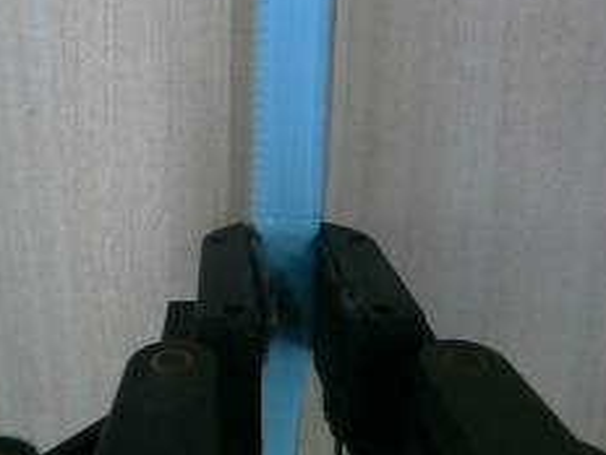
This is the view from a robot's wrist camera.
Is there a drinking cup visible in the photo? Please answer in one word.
No

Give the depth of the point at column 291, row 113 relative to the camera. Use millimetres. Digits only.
88

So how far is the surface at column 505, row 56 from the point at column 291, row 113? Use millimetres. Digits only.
49

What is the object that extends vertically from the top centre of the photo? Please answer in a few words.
A long, light blue strip-like object

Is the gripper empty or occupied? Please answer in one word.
Occupied

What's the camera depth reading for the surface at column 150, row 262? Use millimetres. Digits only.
114

